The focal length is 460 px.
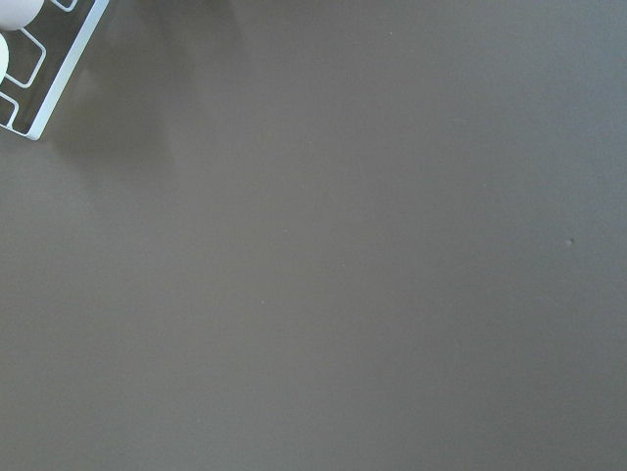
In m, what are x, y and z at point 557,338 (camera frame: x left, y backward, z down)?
(-0.193, -0.360, 0.079)

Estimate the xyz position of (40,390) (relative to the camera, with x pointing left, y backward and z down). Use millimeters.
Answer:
(248, -412, 138)

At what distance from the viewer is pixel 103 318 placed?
1.351 feet

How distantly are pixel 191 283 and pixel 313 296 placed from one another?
0.110 meters

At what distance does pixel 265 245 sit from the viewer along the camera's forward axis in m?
0.401

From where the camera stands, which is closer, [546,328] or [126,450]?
[546,328]

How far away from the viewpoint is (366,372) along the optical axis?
14.81 inches

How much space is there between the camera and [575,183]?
0.373 metres

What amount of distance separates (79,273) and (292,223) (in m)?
0.203

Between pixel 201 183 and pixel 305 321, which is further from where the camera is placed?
pixel 201 183

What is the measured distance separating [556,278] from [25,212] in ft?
1.574

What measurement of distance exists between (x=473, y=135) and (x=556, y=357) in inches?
7.56

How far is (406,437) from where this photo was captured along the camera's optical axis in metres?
0.366

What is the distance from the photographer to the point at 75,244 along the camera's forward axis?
0.424 m

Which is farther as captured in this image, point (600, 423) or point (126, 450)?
point (126, 450)

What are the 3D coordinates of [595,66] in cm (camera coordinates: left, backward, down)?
(-23.7, -38.3, -14.5)

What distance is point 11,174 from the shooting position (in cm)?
44.3

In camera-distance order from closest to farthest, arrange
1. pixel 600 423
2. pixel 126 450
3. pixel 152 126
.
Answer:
pixel 600 423 → pixel 126 450 → pixel 152 126

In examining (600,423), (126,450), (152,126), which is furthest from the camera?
(152,126)

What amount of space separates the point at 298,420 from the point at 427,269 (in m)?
0.165

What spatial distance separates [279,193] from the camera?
0.405 m

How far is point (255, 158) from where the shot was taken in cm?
41.2

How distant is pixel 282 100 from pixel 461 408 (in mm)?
304
